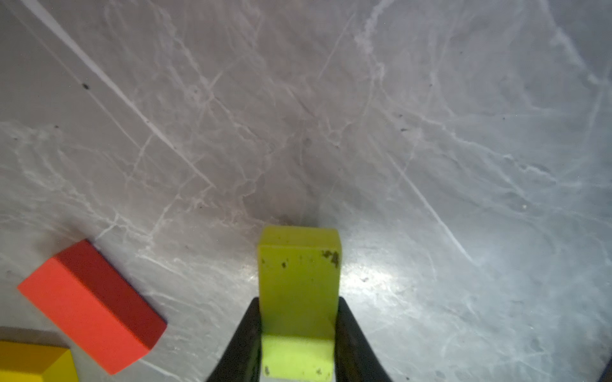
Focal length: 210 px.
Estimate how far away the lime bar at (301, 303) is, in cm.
7.8
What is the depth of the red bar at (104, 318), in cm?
9.4
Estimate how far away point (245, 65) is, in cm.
8.5
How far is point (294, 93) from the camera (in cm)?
8.7
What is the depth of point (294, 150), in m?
0.092
